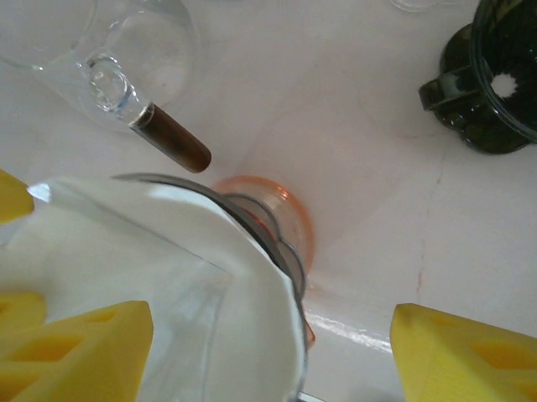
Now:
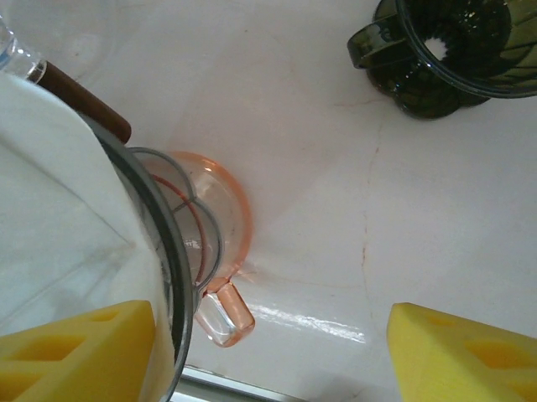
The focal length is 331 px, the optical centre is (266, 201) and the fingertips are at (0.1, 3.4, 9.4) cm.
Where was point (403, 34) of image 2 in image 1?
[476, 85]
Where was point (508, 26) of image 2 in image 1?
out of view
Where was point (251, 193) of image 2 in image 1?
[314, 216]
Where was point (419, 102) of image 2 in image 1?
[483, 137]
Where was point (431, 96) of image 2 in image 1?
[496, 132]
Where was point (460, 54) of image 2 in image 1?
[530, 92]
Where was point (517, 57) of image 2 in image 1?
out of view
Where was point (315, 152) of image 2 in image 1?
[378, 181]
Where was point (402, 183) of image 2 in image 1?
[461, 214]
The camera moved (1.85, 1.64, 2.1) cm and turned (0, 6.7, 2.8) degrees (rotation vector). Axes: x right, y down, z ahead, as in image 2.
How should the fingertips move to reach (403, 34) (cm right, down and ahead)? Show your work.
Same point in image 1: (476, 85)
Lens distortion: small
Without the rotation = (476, 85) rotated by (0, -6.7, -2.8) degrees = (420, 84)
Parallax in y = 84 - 34 = 50 px
Pixels from centre = 84 - 201 = -117 px
Depth = (focal length * move down - pixels from centre * move ahead) / parallax = (331 * 1.64 - (-117) * 2.1) / 50 = (542.84 - (-245.7)) / 50 = 788.54 / 50 = 15.8 cm
Right of the camera = (x - centre x) * depth / focal length = (403 - 266) * 15.8 / 331 = 6.5 cm
Down from the camera = (y - centre y) * depth / focal length = (34 - 201) * 15.8 / 331 = -8.0 cm
From the fingertips = (right, down, depth) - fingertips = (6.5, -8.0, 15.8) - (0.1, 3.4, 9.4) = (6.4, -11.4, 6.4) cm
If I closed now, would that point be between the fingertips? no
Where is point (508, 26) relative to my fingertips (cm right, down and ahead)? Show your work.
Same point in image 1: out of view, so can't triangulate
Estimated depth ≈ 19.1 cm
Right of the camera ≈ 14.1 cm
Down from the camera ≈ -10.2 cm
From the fingertips = (right, down, depth) - fingertips = (14.1, -10.2, 19.1) - (0.1, 3.4, 9.4) = (14.0, -13.6, 9.7) cm
If I closed now, would that point be between the fingertips? no
